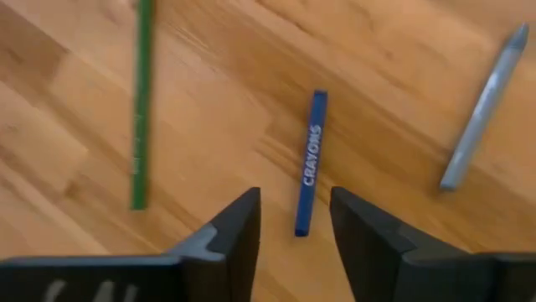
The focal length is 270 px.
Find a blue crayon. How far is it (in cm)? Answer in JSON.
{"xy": [309, 164], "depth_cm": 14.8}
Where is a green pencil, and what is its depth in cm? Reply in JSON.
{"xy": [141, 101], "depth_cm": 16.6}
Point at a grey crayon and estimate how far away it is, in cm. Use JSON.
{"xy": [486, 110], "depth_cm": 13.7}
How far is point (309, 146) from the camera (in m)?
0.15
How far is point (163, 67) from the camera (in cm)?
16.5
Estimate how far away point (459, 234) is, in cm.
14.0
